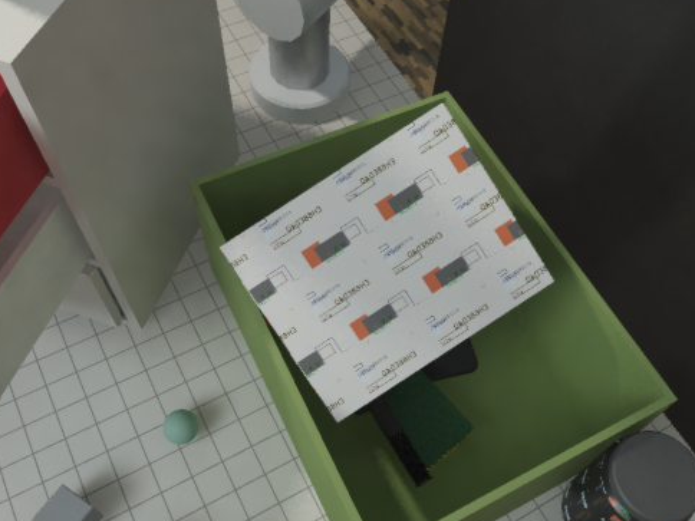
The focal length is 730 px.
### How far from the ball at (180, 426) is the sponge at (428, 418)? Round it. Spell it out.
Twenty-five centimetres.

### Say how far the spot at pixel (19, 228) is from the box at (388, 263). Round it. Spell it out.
Thirty-seven centimetres.

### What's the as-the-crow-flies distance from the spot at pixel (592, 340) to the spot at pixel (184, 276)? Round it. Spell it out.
Forty-seven centimetres.

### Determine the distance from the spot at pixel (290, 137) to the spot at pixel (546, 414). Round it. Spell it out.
Forty-nine centimetres.

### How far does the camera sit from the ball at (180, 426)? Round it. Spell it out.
Seventy-five centimetres.

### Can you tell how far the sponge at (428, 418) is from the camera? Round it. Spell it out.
Seventy-six centimetres.

